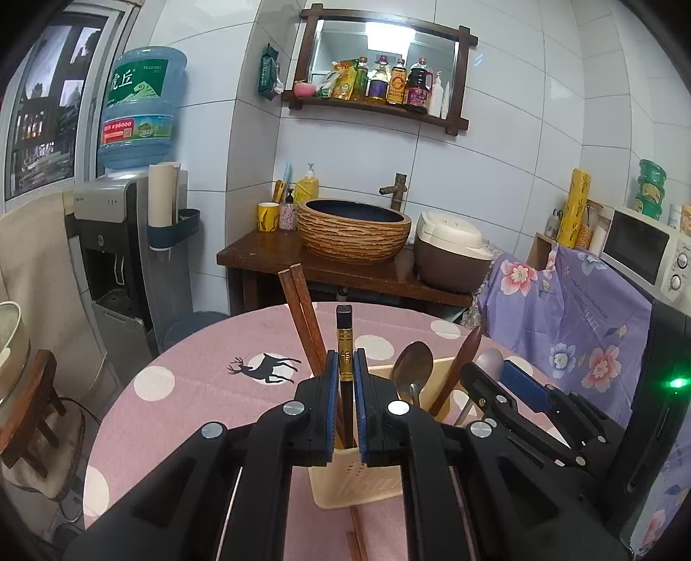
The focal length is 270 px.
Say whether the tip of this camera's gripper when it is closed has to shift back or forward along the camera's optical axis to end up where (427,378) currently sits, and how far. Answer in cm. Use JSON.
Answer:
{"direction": "forward", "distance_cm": 7.2}

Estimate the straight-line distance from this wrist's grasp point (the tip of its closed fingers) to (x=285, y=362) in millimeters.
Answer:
291

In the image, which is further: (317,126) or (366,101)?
(317,126)

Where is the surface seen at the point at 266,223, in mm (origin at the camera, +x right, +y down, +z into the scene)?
(-306, -256, 969)

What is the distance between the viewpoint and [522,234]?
1.056 metres

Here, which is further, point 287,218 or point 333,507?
point 287,218

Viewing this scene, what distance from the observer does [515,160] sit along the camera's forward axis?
35.87 inches

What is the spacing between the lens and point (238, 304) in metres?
0.936

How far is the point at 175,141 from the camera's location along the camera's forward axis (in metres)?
0.638

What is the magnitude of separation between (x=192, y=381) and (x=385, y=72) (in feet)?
3.730

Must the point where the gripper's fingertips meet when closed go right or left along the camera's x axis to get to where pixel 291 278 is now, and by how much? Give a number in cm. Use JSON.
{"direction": "left", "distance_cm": 3.4}

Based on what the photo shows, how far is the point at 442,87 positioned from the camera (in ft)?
2.591

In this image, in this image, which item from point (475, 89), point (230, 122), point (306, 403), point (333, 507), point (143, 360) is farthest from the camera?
point (475, 89)

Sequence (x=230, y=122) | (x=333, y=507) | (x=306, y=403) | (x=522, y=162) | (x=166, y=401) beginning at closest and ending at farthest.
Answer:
(x=306, y=403) → (x=333, y=507) → (x=166, y=401) → (x=230, y=122) → (x=522, y=162)

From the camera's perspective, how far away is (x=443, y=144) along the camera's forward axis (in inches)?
36.78

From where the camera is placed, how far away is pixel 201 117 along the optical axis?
60.5cm

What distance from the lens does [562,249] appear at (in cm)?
83.4

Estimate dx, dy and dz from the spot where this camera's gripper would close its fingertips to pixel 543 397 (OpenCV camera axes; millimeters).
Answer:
(135, 39, 2)

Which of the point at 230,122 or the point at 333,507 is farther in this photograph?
the point at 230,122

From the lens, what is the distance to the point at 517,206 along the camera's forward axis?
1001 mm

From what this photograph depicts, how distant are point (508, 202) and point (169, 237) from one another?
130.8 centimetres

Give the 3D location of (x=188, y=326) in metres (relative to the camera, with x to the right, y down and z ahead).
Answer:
(-0.542, 0.127, 0.788)

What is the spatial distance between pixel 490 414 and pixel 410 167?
1.070 metres

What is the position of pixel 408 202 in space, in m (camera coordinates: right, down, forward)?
(0.264, -0.370, 1.063)

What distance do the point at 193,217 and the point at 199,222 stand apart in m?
0.105

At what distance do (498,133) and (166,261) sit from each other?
1.382 meters

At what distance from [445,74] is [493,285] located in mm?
906
